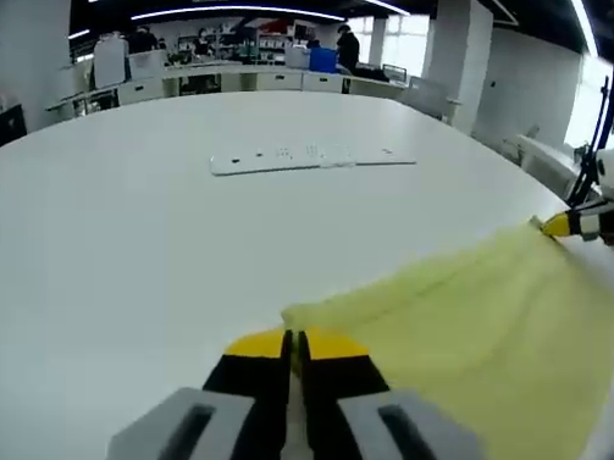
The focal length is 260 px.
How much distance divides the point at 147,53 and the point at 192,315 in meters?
2.17

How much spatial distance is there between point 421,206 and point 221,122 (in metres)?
0.37

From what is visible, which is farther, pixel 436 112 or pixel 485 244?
pixel 436 112

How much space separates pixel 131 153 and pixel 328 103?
0.54 metres

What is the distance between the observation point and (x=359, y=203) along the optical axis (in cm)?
24.8

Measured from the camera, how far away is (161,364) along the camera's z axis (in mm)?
103

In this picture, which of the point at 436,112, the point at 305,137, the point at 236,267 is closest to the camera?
the point at 236,267

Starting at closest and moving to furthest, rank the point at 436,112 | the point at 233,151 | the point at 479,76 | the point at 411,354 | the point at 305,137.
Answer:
the point at 411,354, the point at 233,151, the point at 305,137, the point at 436,112, the point at 479,76

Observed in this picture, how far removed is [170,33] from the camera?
4.03m

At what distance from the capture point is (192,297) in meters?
0.14

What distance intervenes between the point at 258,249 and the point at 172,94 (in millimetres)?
2405

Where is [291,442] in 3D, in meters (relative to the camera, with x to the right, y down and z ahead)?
(-0.005, 0.096, 0.087)

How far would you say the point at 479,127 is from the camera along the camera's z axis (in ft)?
12.49

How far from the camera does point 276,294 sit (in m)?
0.15

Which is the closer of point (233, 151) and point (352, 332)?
point (352, 332)

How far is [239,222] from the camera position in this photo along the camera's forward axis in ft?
0.67

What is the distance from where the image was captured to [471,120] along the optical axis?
3.51 m

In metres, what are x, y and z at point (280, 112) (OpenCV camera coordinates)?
(-0.055, -0.250, 0.509)

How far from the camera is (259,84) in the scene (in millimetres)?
1857

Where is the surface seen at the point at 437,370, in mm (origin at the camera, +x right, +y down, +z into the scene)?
(74, 79, 115)

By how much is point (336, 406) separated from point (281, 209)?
0.18 m

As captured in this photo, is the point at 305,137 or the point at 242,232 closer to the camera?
the point at 242,232

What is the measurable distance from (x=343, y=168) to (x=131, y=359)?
289mm
